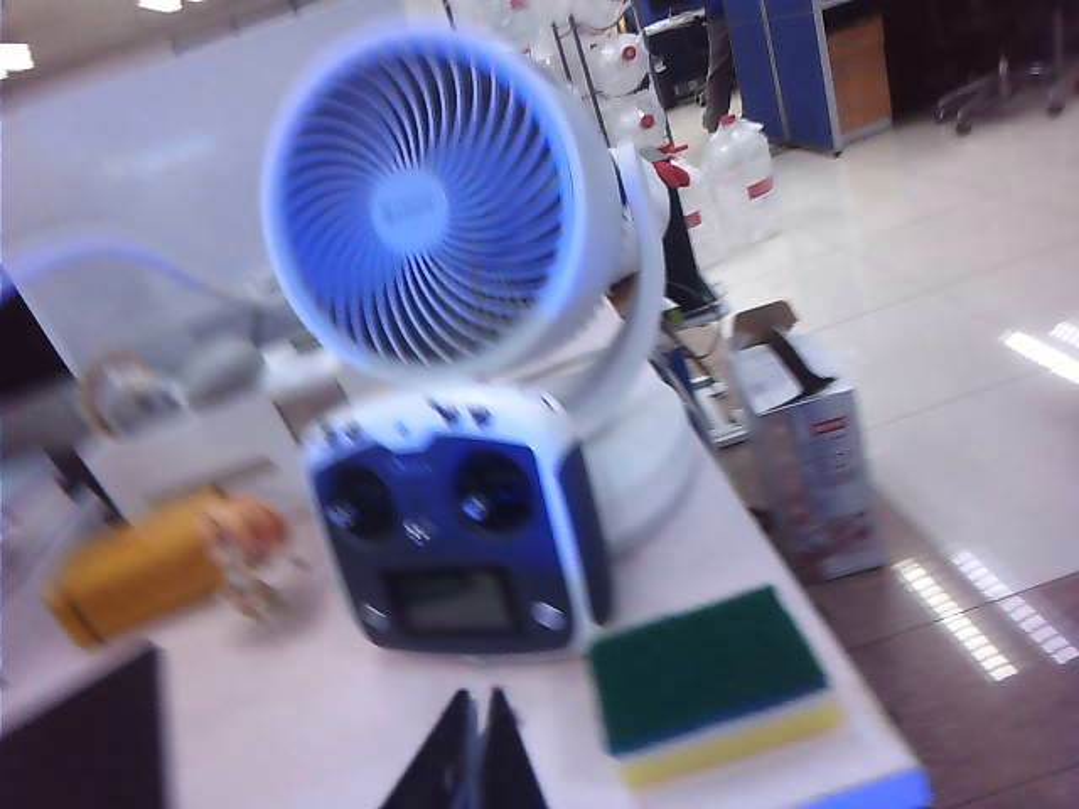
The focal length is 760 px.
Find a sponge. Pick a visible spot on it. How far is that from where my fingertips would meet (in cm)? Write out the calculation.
Where the fingertips would meet: at (477, 700), depth ~ 9.6 cm
Sponge: at (717, 683), depth ~ 35.4 cm
Forward = object depth - fingertip depth = 35.4 - 9.6 = 25.8 cm
Right of the fingertips ~ 8.6 cm
Down from the fingertips ~ 9.2 cm
Distance = sqrt(forward**2 + right**2 + down**2) = sqrt(25.8**2 + 8.6**2 + 9.2**2) = 28.7 cm
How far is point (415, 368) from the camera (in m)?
0.44
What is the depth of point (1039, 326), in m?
1.88
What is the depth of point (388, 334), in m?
0.45
